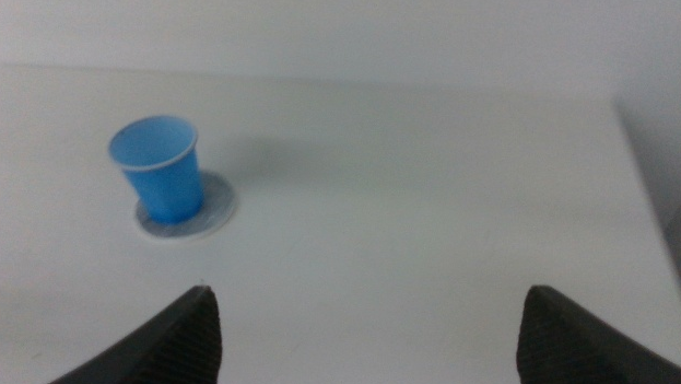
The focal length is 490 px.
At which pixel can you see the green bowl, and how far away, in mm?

I can't tell, because I don't see any green bowl.

At which pixel can you see the cup, and how far away, in mm?

column 162, row 167, 383 mm

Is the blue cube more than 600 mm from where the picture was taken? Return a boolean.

I'd need a view that shows the blue cube, and this one doesn't.

